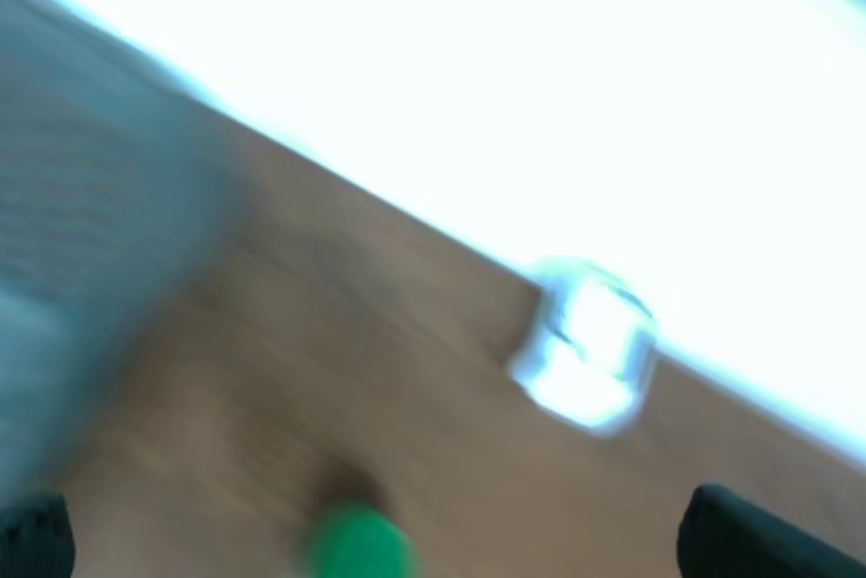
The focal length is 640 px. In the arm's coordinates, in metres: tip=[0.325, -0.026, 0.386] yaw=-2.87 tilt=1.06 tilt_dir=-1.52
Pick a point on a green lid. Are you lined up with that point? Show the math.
Green lid: at (361, 571)
Where the gripper would land if it went straight down: below the image
Error right in the image ~ 0.115 m
Error up in the image ~ 0.044 m
Image right, in the arm's axes = (cos(yaw), sin(yaw)) = (cos(-2.87), sin(-2.87)) = (-0.963, -0.268)
Image up, in the arm's axes = (-sin(yaw), cos(yaw)) = (0.268, -0.963)
Move = error right * image right + error up * image up = 0.115 * (-0.963, -0.268) + 0.044 * (0.268, -0.963) = (-0.099, -0.073) m
New position = tip + move = (0.325, -0.026) + (-0.099, -0.073) = (0.226, -0.099) m
Length of the move = sqrt((-0.099)**2 + (-0.073)**2) = 0.123 m
Lined up (within 0.02 m)? 0.123 >= 0.02, so no
